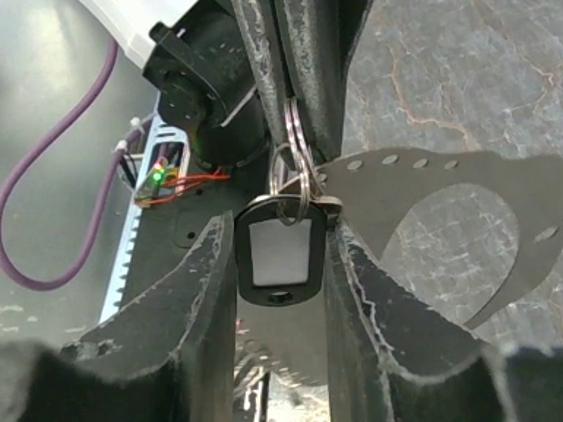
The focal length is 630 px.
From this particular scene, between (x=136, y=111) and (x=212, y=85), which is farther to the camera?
(x=136, y=111)

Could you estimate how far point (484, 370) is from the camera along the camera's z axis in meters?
0.034

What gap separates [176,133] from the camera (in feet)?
1.844

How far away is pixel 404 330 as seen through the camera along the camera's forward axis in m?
0.082

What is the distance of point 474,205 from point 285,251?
0.364m

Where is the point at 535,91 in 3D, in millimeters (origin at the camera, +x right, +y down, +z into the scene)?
(211, -100, 514)

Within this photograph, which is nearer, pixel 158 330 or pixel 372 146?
pixel 158 330

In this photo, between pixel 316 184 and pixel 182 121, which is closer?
pixel 316 184

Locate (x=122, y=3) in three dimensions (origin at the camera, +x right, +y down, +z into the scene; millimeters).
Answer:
(-103, -134, 399)

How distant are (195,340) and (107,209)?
1.547ft

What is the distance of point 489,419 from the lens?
0.106 feet

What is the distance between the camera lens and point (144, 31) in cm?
40.3

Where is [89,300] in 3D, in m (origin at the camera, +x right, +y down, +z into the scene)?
(-0.144, 0.067, 0.487)

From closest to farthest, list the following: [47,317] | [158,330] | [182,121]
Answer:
1. [158,330]
2. [182,121]
3. [47,317]

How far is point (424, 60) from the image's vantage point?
1.820 feet

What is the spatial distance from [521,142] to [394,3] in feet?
0.664

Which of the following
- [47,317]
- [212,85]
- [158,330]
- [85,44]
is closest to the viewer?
[158,330]

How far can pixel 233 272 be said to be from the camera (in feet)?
0.352

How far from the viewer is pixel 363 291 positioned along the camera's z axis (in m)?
0.098

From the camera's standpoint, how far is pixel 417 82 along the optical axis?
54.2 cm

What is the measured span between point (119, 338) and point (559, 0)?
59.4 cm

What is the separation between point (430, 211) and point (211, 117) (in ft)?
0.581
